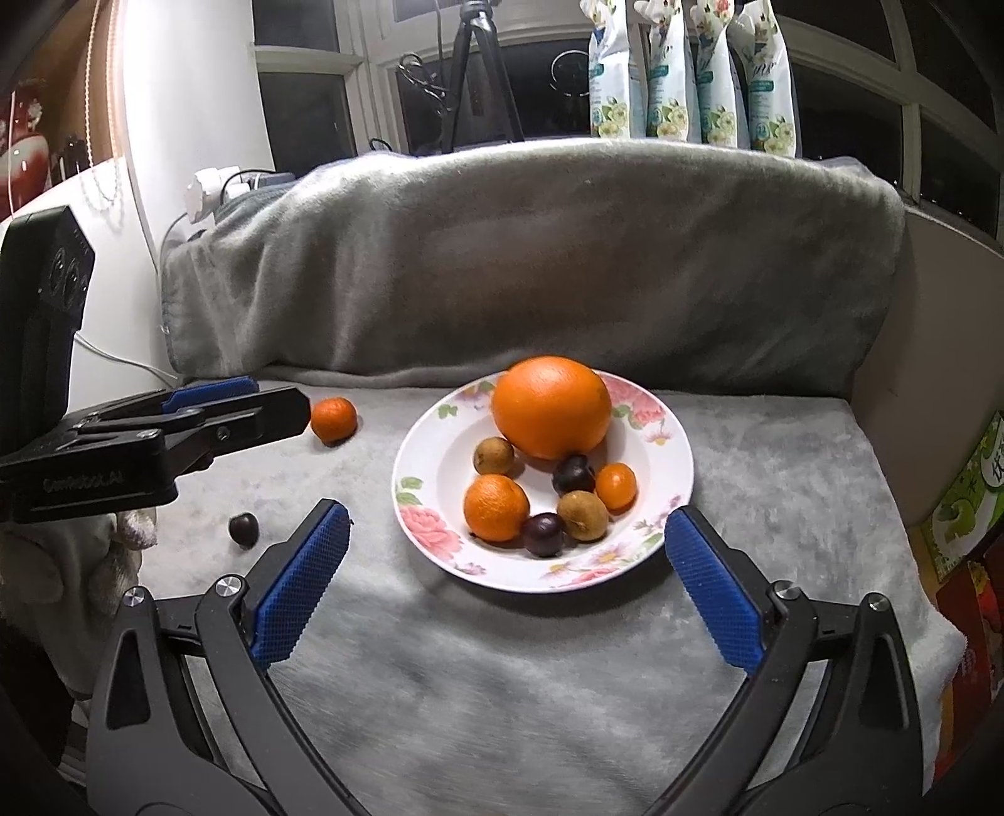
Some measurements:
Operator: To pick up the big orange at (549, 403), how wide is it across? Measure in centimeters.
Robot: Best guess: 7.3 centimeters.
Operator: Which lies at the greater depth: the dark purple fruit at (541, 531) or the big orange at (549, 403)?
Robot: Probably the big orange.
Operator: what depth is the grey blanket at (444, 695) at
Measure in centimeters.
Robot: Roughly 13.9 centimeters.
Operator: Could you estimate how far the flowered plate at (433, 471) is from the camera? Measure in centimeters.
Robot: 24.0 centimeters from the camera.
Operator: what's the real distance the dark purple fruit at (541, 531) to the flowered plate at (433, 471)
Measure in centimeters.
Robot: I get 8.6 centimeters.
